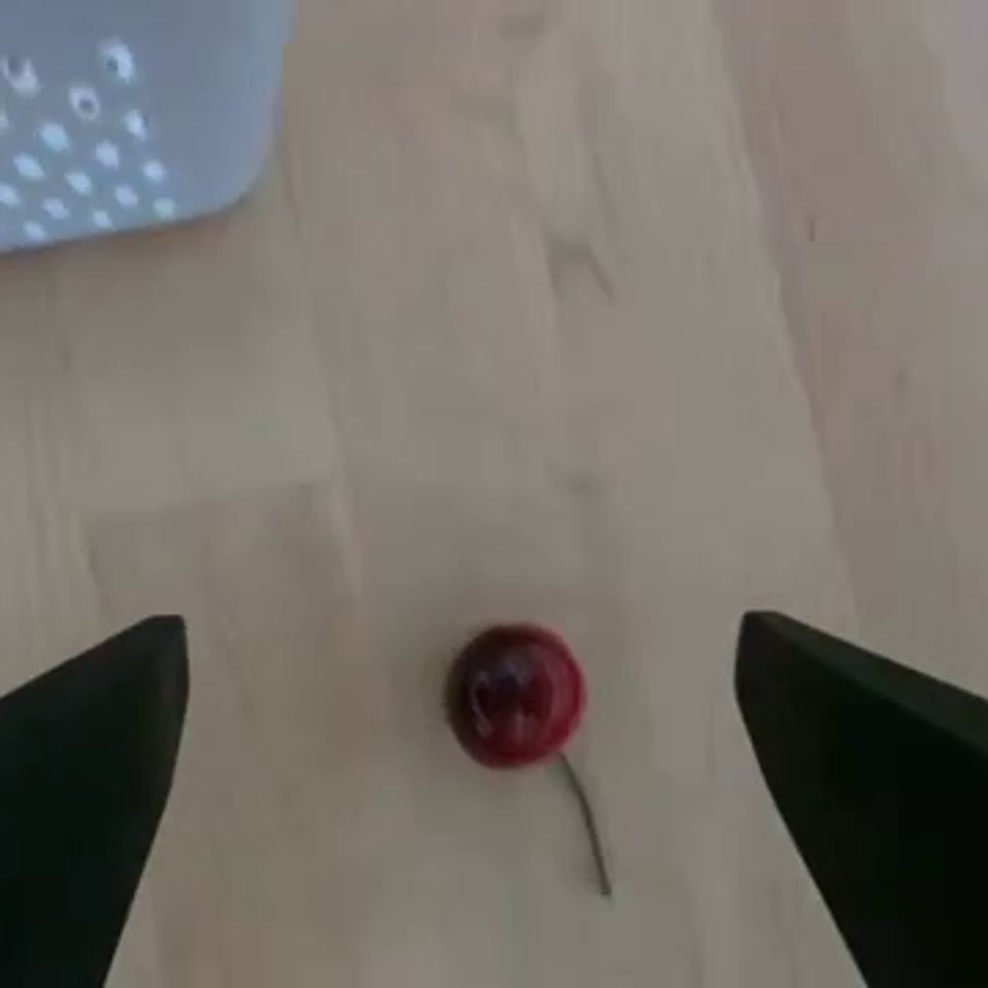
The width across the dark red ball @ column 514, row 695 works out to 0.022 meters.
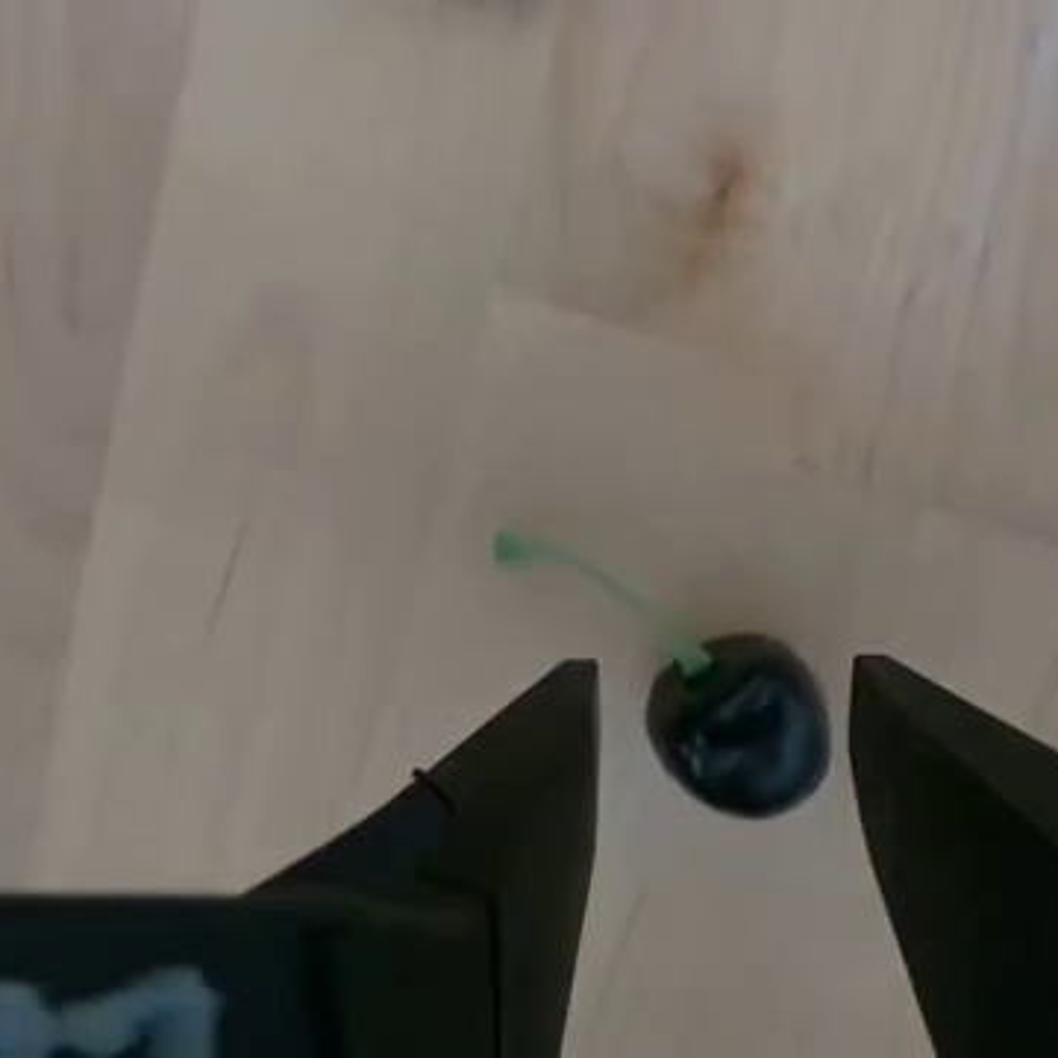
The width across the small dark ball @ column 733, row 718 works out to 0.022 meters.
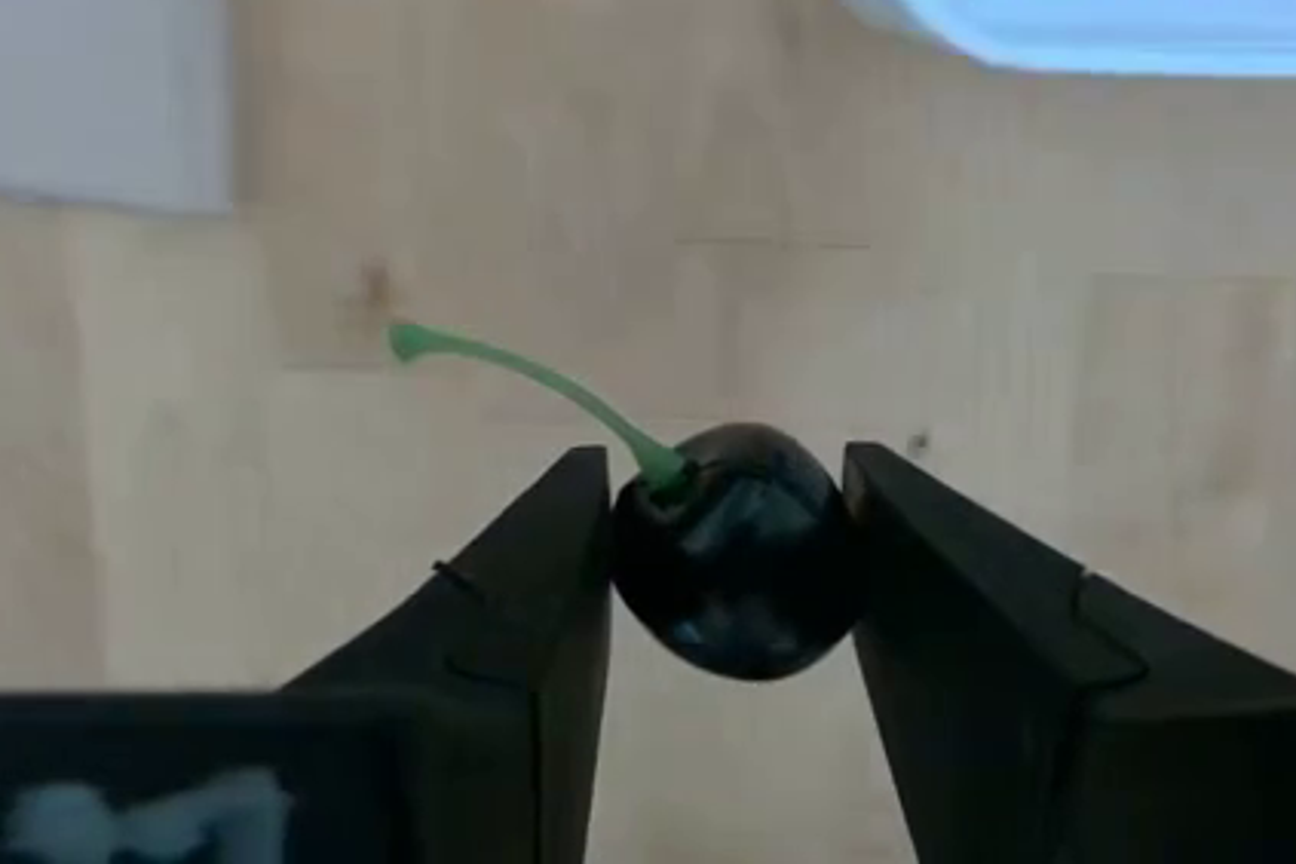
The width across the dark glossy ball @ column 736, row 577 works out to 0.021 meters.
